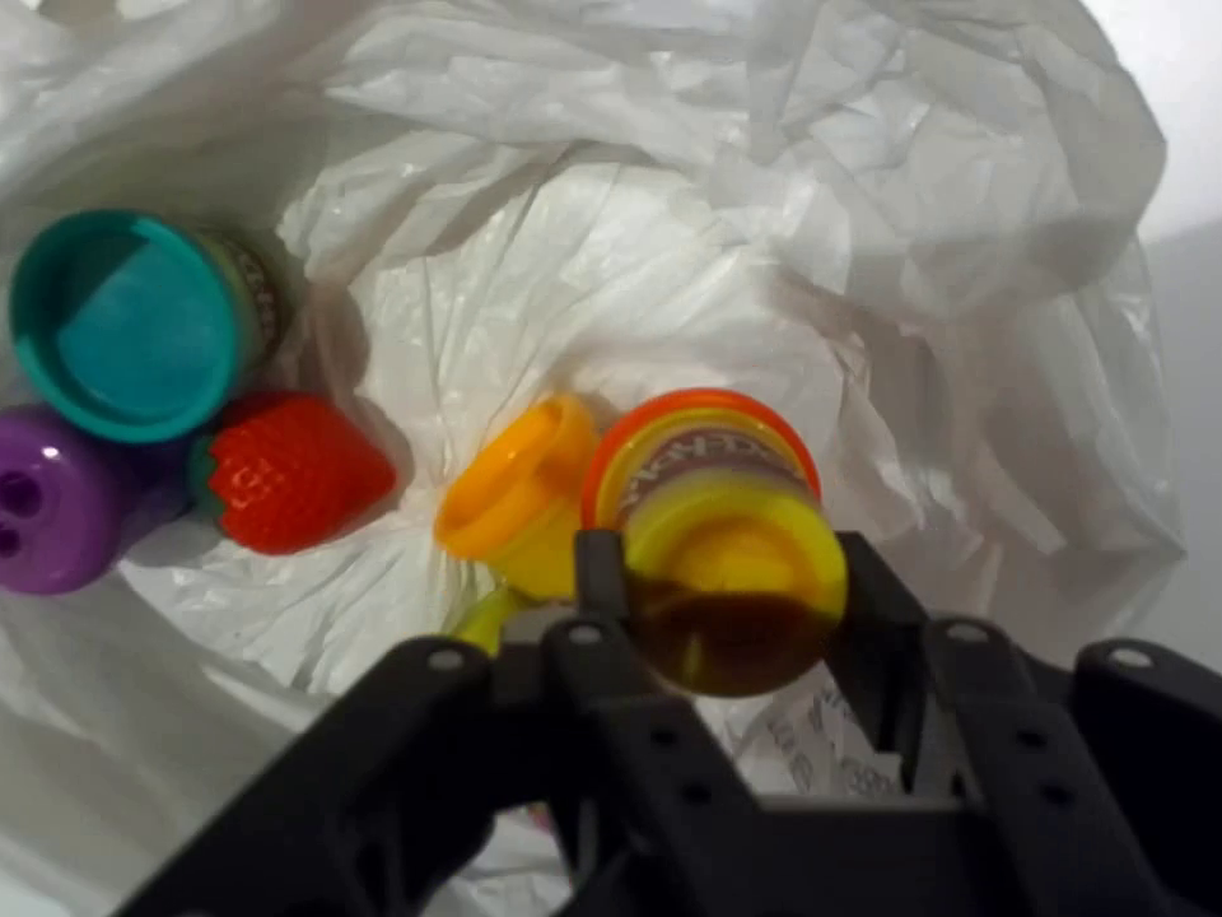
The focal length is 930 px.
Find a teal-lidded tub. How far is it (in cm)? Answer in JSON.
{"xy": [135, 324], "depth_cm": 20.5}
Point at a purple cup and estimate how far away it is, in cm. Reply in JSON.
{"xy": [28, 502], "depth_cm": 21.4}
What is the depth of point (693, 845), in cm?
8.0
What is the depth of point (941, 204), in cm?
20.2
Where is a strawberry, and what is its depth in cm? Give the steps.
Location: (301, 473)
Endpoints: (225, 535), (344, 416)
Size in pixels = √((344 - 225)² + (535 - 416)²) = 168 px
Actual size ≈ 4.1 cm
Distance = focal length · actual size / size in pixels = 930 · 4.1 / 168 = 22.7 cm
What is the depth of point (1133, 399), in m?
0.183
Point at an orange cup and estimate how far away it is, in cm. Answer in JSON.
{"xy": [513, 476], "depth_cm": 20.2}
